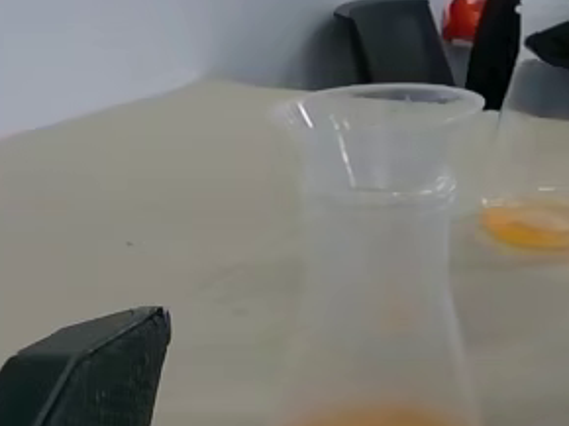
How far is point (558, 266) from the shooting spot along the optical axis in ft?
1.485

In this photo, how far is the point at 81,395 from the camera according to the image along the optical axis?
2.95 inches

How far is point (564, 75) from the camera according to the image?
0.439m

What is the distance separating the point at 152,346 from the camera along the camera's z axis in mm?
99

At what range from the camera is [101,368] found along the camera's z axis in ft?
0.264

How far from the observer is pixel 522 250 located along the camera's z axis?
18.73 inches

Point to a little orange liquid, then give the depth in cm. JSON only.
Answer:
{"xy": [542, 226], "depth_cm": 46.1}

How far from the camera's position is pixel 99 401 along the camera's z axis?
7.9 cm
